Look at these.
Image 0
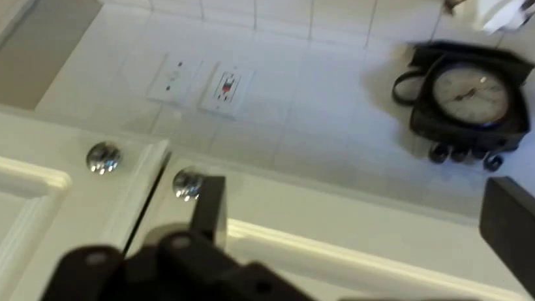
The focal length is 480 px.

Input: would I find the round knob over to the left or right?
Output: left
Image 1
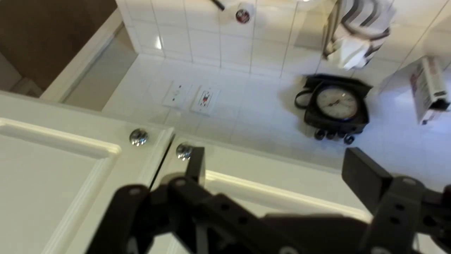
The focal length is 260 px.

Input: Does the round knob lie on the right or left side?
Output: left
